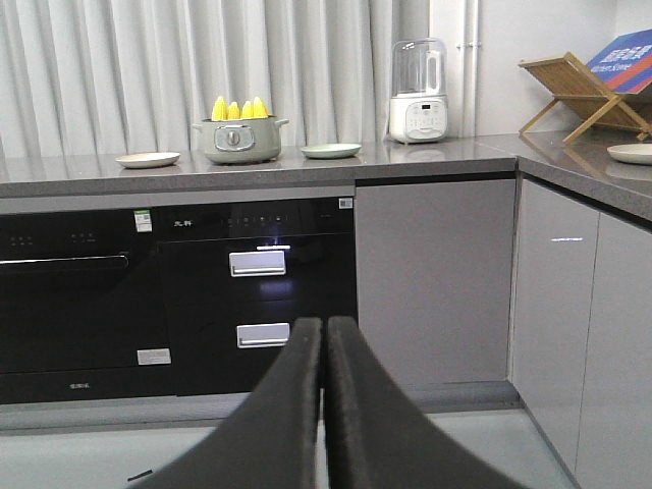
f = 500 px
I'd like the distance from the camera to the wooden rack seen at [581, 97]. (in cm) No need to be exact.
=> 167
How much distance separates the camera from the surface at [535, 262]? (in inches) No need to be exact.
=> 53
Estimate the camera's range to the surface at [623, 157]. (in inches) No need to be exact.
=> 46
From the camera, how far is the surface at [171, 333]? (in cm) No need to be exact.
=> 155
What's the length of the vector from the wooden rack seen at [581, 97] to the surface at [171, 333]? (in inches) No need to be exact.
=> 59
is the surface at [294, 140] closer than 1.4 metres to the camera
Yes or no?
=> no
